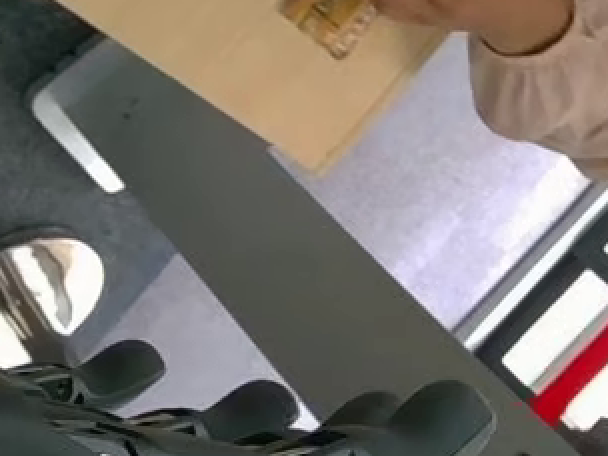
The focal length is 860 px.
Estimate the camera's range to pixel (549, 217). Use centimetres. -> ~315.3 centimetres
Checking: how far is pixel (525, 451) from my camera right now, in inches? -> ~38.4 inches
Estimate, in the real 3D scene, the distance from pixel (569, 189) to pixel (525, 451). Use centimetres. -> ~224.7 centimetres
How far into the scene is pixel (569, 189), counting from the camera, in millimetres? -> ~3081 millimetres
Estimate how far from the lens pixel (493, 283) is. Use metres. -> ~3.264 metres
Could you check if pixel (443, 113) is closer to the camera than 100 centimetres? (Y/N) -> N
